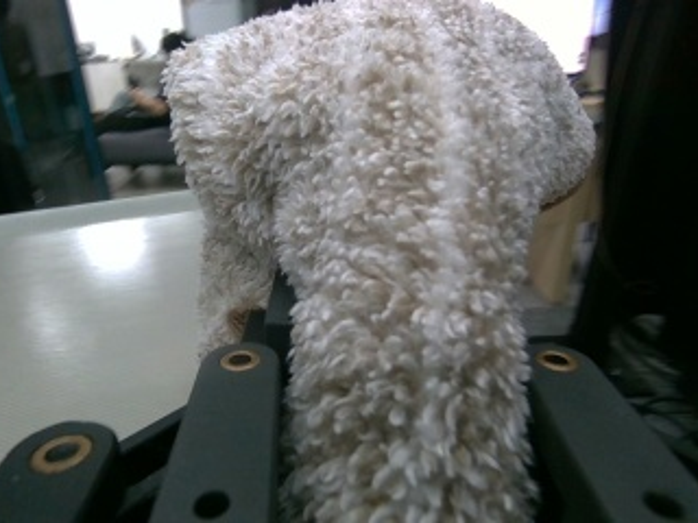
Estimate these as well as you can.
Between pixel 590,417 and pixel 675,393, the one that lies farther from the camera is pixel 675,393.
The segment joining pixel 195,430 and pixel 62,46 has a length of two hundred twelve centimetres.
The picture puts pixel 195,430 at a depth of six centimetres.
Of pixel 114,144 and pixel 635,162, the one sitting further away is pixel 114,144.
The camera is separated from pixel 136,129 by three hundred nine centimetres.
Pixel 635,162 and pixel 675,393 sit about sixty-four centimetres from each other.
Measured in 3D, the distance from pixel 590,417 to pixel 136,129 is three hundred forty-seven centimetres.
In camera coordinates, pixel 62,46 has a depth of one hundred seventy-one centimetres.
